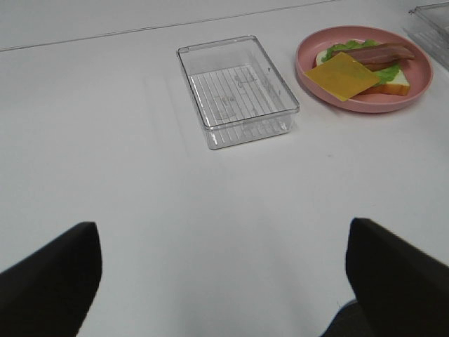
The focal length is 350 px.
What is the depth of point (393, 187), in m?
0.431
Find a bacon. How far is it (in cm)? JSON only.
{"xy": [376, 57], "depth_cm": 53.8}
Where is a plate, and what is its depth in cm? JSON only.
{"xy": [418, 71], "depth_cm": 55.2}
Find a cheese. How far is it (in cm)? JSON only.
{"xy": [342, 76], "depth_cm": 52.6}
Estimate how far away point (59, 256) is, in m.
0.093
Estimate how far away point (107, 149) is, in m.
0.477
